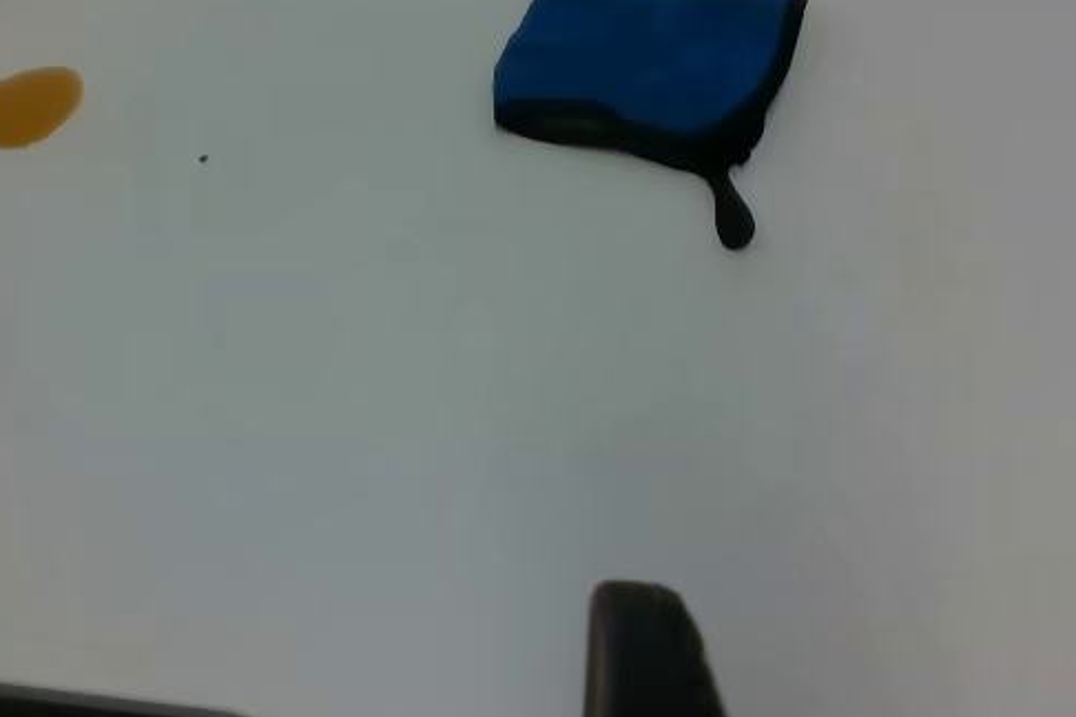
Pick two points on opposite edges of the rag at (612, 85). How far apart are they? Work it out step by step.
True size ≈ 11.8 cm
Edge pixels: (498, 60), (764, 120)
Size in the image = √((764 − 498)² + (120 − 60)²) = 273 px
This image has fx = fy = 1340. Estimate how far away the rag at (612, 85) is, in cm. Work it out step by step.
Distance from the camera = focal length × true size ÷ size in the image = 1340 × 11.8 ÷ 273 = 57.9 cm
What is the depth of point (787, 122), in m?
0.59
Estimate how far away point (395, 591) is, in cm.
49.0
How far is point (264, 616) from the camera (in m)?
0.49
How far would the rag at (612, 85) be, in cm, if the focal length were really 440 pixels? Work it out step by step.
Distance from the camera = focal length × true size ÷ size in the image = 440 × 11.8 ÷ 273 = 19.0 cm
